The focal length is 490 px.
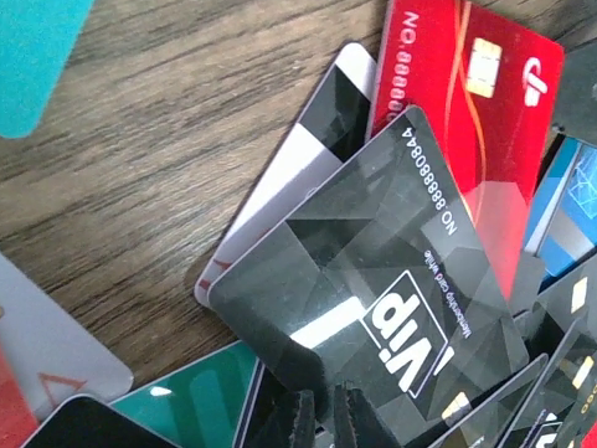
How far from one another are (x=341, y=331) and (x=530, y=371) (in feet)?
0.246

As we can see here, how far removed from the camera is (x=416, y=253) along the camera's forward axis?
0.099m

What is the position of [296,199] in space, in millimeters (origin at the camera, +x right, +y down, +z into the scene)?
(0, -4, 88)

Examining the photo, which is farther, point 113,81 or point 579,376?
point 579,376

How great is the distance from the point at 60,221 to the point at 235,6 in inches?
1.59

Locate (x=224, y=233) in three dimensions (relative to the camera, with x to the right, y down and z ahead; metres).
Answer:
(-0.012, 0.002, 0.082)

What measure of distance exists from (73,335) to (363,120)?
0.061 m

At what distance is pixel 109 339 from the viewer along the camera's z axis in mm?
75

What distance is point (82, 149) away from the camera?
0.221 feet

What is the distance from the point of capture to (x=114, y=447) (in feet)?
0.254

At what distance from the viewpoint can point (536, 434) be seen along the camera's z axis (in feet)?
0.486

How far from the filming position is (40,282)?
6.8 cm

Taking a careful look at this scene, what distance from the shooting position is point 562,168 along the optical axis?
0.132m

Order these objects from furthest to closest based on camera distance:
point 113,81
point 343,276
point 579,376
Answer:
1. point 579,376
2. point 343,276
3. point 113,81

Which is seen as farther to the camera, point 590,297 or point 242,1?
point 590,297

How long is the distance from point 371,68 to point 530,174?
54mm

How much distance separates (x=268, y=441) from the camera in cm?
7.0

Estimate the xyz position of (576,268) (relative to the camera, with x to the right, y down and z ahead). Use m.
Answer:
(0.088, 0.014, 0.149)

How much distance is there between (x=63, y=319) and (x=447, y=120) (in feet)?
0.257

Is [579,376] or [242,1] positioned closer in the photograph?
[242,1]

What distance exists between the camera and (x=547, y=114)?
4.56 inches

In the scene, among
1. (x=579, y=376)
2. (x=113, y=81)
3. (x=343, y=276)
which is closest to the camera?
(x=113, y=81)
